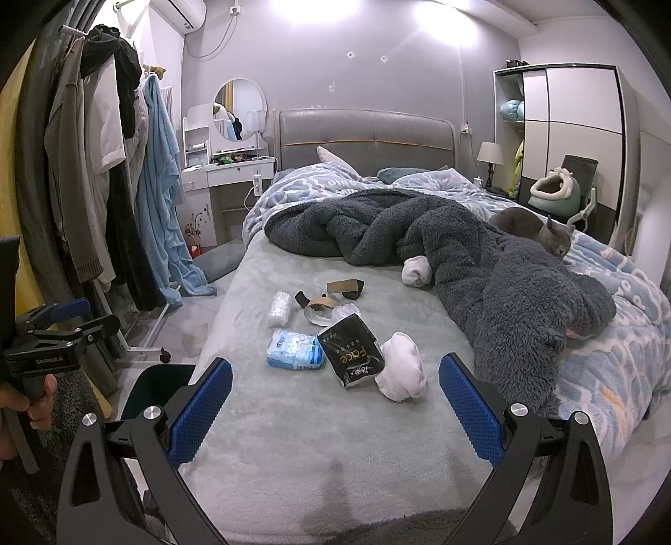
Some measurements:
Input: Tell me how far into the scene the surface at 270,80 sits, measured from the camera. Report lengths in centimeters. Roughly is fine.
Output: 155 cm or so.
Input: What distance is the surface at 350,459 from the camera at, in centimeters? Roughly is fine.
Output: Close to 20 cm.
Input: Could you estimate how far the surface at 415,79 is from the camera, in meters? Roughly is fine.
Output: It's 1.68 m away.
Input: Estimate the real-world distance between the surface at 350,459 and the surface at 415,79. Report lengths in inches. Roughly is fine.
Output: Somewhere around 101 in.
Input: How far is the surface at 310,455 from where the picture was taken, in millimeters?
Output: Around 205 mm.
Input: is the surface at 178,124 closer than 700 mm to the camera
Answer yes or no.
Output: No.
